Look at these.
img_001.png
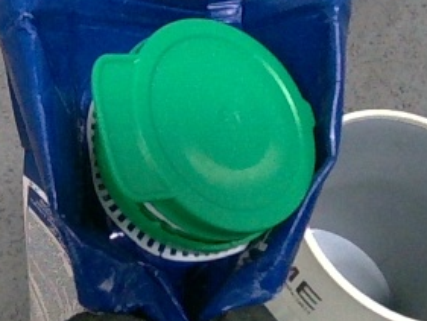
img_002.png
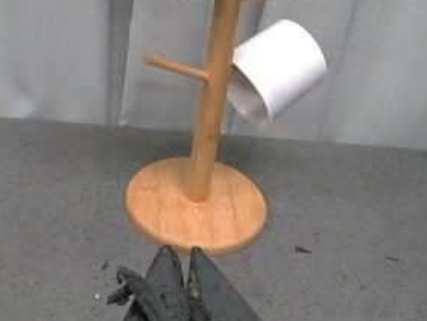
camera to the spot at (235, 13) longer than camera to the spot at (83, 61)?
no

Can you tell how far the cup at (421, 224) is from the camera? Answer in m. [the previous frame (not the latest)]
0.263

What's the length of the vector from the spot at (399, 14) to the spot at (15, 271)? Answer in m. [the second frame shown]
0.450

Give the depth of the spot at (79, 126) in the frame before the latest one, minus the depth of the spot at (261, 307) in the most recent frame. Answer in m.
-0.407

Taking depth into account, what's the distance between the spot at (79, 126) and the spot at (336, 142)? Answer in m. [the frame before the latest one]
0.036

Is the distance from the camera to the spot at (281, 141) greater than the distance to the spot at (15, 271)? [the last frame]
yes

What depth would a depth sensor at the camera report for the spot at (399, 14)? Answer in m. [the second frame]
0.643

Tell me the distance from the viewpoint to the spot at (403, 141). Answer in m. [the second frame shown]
0.731

